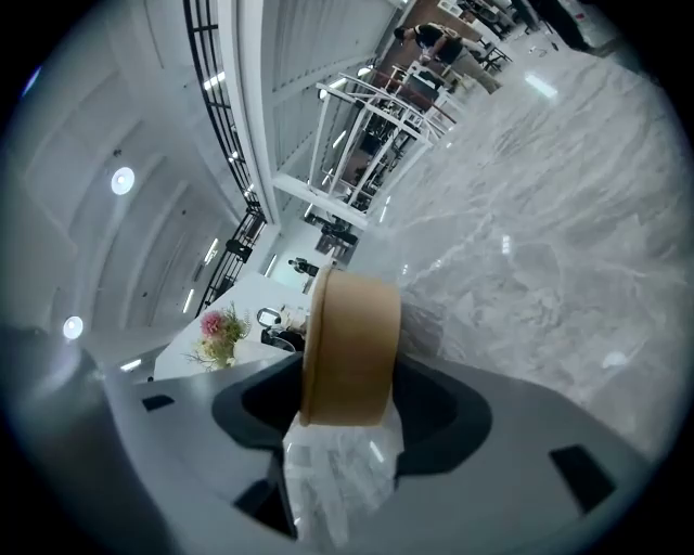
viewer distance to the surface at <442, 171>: 21.6 cm
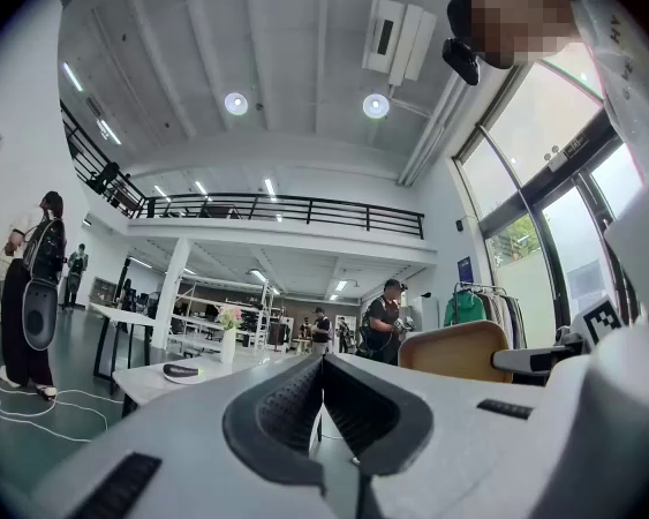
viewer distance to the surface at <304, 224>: 313.0 cm
